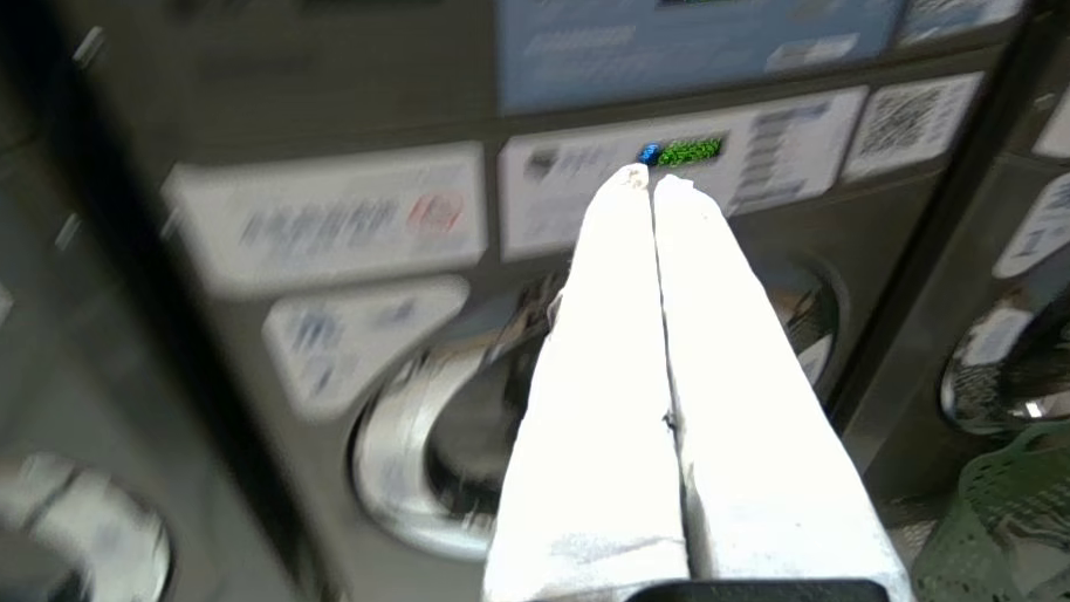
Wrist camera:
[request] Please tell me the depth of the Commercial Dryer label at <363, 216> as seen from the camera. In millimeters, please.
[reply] 521 millimetres
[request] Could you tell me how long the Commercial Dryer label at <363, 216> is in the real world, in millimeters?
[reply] 199 millimetres
